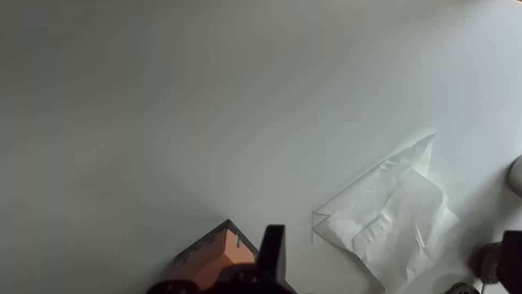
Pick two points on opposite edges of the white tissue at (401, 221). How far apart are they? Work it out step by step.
Real size ~ 21.7 cm
Opposite edges: (366, 173), (433, 264)
Size in pixels = sqrt((433 - 366)**2 + (264 - 173)**2) = 113 px
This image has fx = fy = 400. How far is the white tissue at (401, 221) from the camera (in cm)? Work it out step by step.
Depth = focal length * real size / size in pixels = 400 * 21.7 / 113 = 76.8 cm
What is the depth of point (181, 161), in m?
0.643
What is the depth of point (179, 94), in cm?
60.3
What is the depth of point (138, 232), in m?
0.680
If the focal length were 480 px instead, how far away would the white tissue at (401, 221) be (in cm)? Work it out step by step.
Depth = focal length * real size / size in pixels = 480 * 21.7 / 113 = 92.2 cm
